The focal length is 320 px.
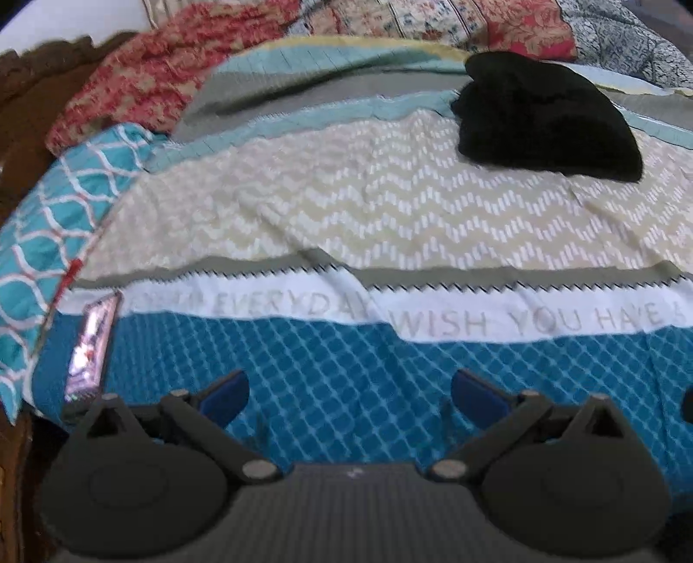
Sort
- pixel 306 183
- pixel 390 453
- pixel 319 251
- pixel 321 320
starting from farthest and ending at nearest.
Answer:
pixel 306 183 → pixel 319 251 → pixel 321 320 → pixel 390 453

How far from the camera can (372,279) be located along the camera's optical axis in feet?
0.767

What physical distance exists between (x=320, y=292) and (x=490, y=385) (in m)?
0.145

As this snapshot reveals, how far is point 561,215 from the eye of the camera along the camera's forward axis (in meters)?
0.236

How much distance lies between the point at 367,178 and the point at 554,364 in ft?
0.790

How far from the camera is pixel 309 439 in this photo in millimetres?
171

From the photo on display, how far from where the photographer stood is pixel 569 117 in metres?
0.224

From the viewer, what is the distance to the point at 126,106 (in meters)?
0.544

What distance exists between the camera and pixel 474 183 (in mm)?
280

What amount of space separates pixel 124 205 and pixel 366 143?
436 mm

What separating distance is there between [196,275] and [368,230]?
0.523 feet

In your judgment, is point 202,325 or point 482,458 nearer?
point 482,458

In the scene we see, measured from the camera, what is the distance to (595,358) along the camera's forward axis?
158 millimetres

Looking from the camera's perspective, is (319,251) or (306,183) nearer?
(319,251)

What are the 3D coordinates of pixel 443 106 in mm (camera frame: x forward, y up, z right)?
(387, 269, 125)

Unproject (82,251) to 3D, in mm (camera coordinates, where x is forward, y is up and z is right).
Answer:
(402, 79, -467)

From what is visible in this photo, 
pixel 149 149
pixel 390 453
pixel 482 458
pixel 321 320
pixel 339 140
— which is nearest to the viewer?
pixel 482 458

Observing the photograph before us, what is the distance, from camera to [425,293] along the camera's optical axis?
21.8cm

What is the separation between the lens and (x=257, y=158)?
389 millimetres

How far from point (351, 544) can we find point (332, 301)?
188mm

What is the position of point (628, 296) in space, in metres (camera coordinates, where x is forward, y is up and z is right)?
(0.175, 0.001, 0.202)

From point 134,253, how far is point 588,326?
0.473 m

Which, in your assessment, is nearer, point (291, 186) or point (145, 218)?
point (291, 186)
